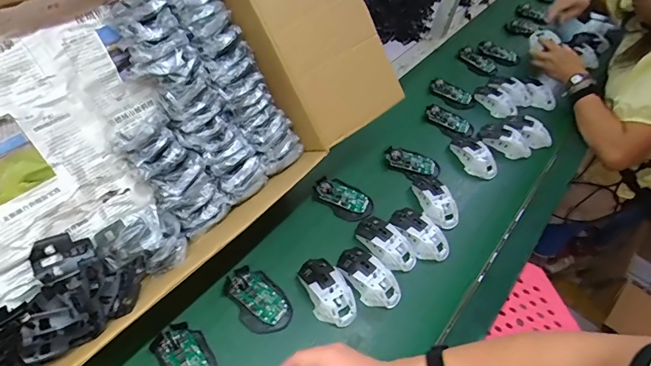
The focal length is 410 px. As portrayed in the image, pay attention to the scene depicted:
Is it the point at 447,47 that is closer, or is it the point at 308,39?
the point at 308,39

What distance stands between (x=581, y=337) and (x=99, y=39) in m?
0.647

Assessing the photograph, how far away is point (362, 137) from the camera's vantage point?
84.8cm

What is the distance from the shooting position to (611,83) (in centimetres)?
105.7

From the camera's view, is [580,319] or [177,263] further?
[580,319]

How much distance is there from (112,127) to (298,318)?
1.255 feet

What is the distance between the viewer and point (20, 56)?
1.557 feet

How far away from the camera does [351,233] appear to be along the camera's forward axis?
0.723 m

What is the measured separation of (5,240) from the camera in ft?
1.516

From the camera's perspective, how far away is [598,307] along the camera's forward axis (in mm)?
1595

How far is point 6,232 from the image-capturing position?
464 mm

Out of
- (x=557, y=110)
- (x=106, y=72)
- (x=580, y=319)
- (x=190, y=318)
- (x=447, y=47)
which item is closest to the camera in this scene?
(x=106, y=72)

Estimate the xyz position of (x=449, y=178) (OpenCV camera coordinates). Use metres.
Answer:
(0.254, -0.009, 0.834)

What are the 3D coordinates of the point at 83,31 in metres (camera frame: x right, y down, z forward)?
(-0.310, -0.194, 0.520)

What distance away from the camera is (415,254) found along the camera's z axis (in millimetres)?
704

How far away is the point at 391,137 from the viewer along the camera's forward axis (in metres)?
0.854

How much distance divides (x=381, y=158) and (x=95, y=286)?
0.555 m

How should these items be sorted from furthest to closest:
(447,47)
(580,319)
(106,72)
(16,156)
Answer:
(580,319) → (447,47) → (106,72) → (16,156)

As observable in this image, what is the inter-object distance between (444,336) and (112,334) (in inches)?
18.60

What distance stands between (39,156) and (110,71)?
0.466 ft

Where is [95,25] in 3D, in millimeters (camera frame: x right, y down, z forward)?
(-298, -203, 526)

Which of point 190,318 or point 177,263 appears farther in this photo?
point 190,318

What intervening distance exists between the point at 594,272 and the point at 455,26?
97.5cm
